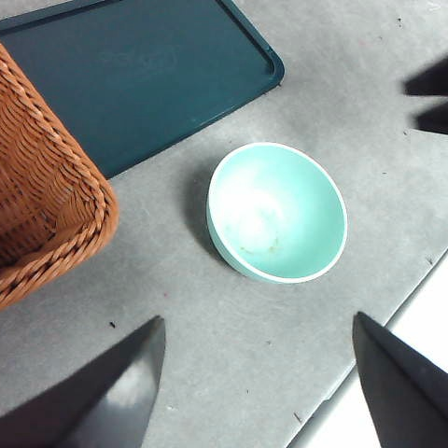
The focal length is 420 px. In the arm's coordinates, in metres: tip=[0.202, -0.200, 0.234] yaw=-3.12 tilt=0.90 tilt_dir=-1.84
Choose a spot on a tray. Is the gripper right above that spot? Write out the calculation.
Tray: pixel (142, 75)
Where the gripper would land: (162, 401)
Offset right in the image: about -0.049 m
Offset up in the image: about 0.278 m
Image right, in the arm's axes = (cos(yaw), sin(yaw)) = (cos(-3.12), sin(-3.12)) = (-1.000, -0.022)
Image up, in the arm's axes = (-sin(yaw), cos(yaw)) = (0.022, -1.000)
Move = offset right * image right + offset up * image up = -0.049 * (-1.000, -0.022) + 0.278 * (0.022, -1.000) = (0.055, -0.277) m
Goal = tip + move = (0.202, -0.200) + (0.055, -0.277) = (0.257, -0.477) m
Length of the move = sqrt(0.055^2 + (-0.277)^2) = 0.282 m
Lined up (within 0.02 m)? 0.282 >= 0.02, so no
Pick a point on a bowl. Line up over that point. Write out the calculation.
Bowl: pixel (278, 213)
Where the gripper would land: (162, 401)
Offset right in the image: about 0.092 m
Offset up in the image: about 0.166 m
Image right, in the arm's axes = (cos(yaw), sin(yaw)) = (cos(-3.12), sin(-3.12)) = (-1.000, -0.022)
Image up, in the arm's axes = (-sin(yaw), cos(yaw)) = (0.022, -1.000)
Move = offset right * image right + offset up * image up = 0.092 * (-1.000, -0.022) + 0.166 * (0.022, -1.000) = (-0.088, -0.168) m
Goal = tip + move = (0.202, -0.200) + (-0.088, -0.168) = (0.114, -0.368) m
Length of the move = sqrt((-0.088)^2 + (-0.168)^2) = 0.190 m
Lined up before moving (within 0.02 m)? 0.190 >= 0.02, so no
